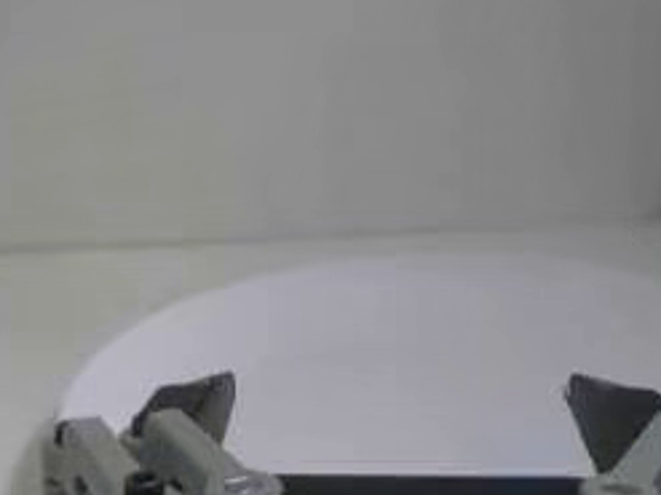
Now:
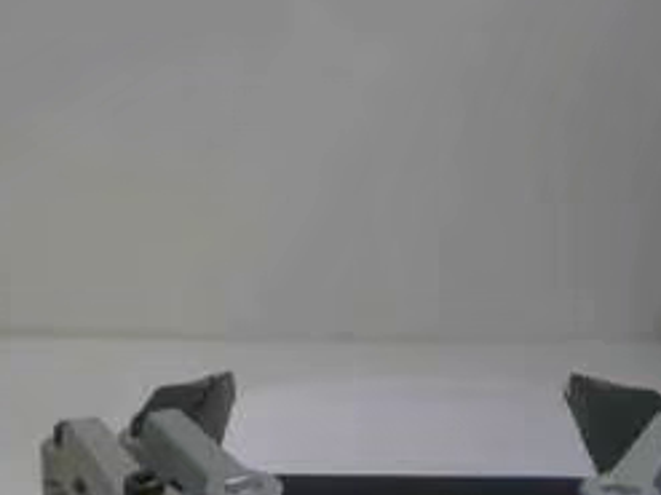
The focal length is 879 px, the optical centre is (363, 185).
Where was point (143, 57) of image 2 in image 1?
out of view
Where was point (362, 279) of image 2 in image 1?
[362, 175]
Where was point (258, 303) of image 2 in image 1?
[261, 205]
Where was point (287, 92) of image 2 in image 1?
out of view
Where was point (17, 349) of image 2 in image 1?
[31, 262]
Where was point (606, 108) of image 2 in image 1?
out of view
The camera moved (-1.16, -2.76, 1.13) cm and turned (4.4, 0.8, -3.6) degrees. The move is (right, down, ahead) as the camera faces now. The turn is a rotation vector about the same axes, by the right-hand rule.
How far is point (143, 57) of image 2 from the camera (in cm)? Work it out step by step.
Same point in image 1: out of view, so can't triangulate
Estimated depth: about 64.4 cm
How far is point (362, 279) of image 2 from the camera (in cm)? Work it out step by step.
Same point in image 1: (362, 175)
Lens distortion: small
With the camera's turn undone = (362, 175) rotated by (-4.4, -0.8, 3.6) degrees = (348, 242)
Parallax in y = 242 - 279 = -37 px
Pixels from centre = 242 - 185 = 57 px
Depth = (focal length * move down - pixels from centre * move ahead) / parallax = (879 * (-2.76) - 57 * 1.13) / (-37) = (-2426.04 - 64.41) / (-37) = -2490.45 / (-37) = 67.3 cm
